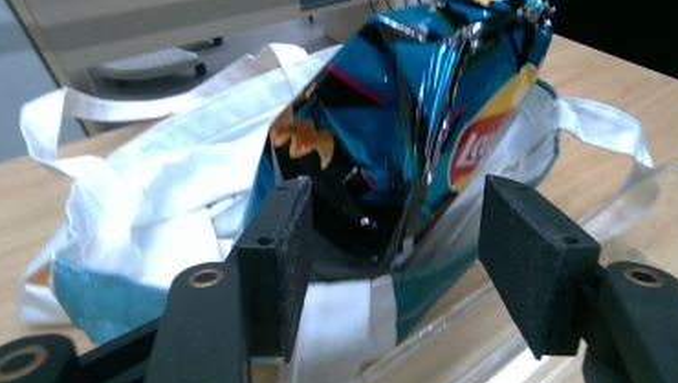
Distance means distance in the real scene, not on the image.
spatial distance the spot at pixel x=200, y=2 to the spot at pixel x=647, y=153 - 1.356 m
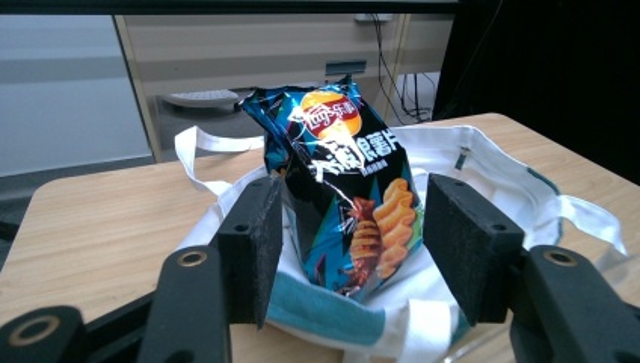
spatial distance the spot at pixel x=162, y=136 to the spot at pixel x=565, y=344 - 1.796 m
